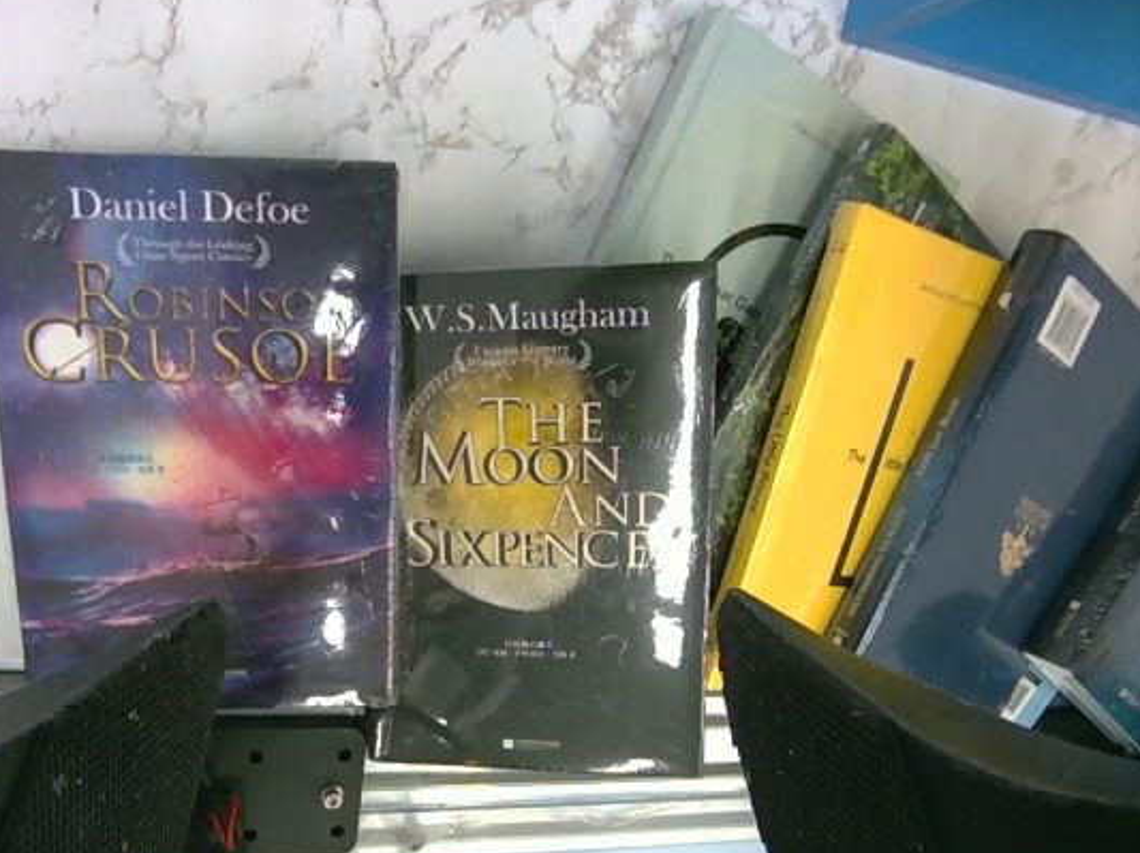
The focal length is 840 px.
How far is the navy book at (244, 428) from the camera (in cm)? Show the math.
Real size ≈ 14.8 cm
Edges: (1, 428), (394, 428)
Size in the image = 394 - 1 = 393 px
Depth = focal length × real size / size in the image = 840 × 14.8 / 393 = 31.6 cm
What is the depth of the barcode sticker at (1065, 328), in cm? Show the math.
Real size ≈ 3.3 cm
Edges: (1053, 356), (1084, 288)
Size in the image = √((1084 - 1053)² + (356 - 288)²) = 75 px
Depth = focal length × real size / size in the image = 840 × 3.3 / 75 = 37.0 cm
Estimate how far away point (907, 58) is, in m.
0.390
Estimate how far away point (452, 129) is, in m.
0.348
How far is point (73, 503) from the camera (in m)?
0.324
